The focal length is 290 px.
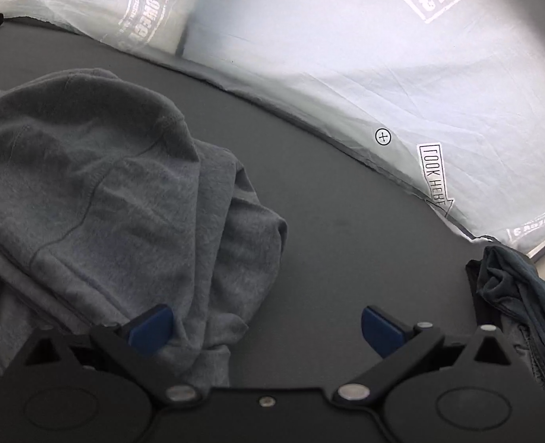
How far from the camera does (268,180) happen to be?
31.8cm

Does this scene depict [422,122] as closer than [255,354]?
No

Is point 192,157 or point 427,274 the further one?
point 427,274

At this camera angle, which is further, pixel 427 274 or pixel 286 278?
pixel 427 274

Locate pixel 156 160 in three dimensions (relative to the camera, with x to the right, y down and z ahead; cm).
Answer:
(-8.3, -4.5, 19.9)

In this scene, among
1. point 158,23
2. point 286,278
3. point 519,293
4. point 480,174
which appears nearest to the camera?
point 286,278

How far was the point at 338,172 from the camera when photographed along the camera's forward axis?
401 mm

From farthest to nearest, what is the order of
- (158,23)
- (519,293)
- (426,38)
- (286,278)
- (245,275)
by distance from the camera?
(158,23)
(426,38)
(519,293)
(286,278)
(245,275)

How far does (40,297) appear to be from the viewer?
0.122 metres

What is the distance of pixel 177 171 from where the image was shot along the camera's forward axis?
0.203 meters

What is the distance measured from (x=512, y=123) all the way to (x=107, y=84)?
55.8 cm

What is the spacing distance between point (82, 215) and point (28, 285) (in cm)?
5.6

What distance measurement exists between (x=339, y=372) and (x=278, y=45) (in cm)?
43.2

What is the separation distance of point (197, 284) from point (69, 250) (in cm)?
7.9

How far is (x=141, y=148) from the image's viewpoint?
196 millimetres

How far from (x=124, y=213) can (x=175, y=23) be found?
0.397m

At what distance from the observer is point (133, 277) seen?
0.484ft

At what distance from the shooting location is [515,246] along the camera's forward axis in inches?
19.00

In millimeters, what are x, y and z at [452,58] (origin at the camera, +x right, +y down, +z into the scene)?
(269, -248, 331)

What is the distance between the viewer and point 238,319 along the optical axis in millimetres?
174

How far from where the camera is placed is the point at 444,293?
33.0 centimetres

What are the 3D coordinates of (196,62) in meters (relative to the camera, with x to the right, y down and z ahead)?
(-0.125, -0.266, 0.430)

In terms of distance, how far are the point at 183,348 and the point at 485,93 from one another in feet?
1.697
